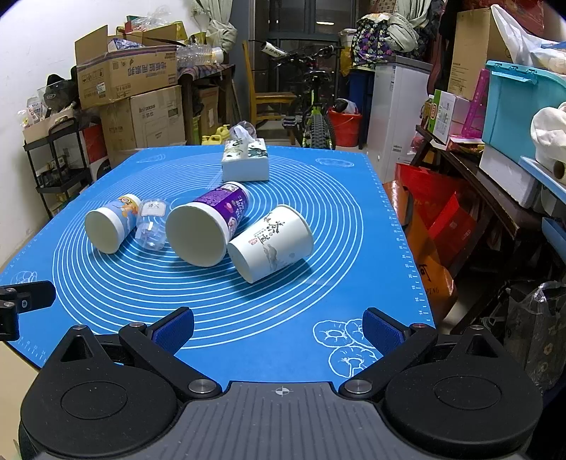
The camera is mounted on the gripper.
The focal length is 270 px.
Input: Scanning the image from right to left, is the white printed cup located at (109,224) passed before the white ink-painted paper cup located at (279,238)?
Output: no
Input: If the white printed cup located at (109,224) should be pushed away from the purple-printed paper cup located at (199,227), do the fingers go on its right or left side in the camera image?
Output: right
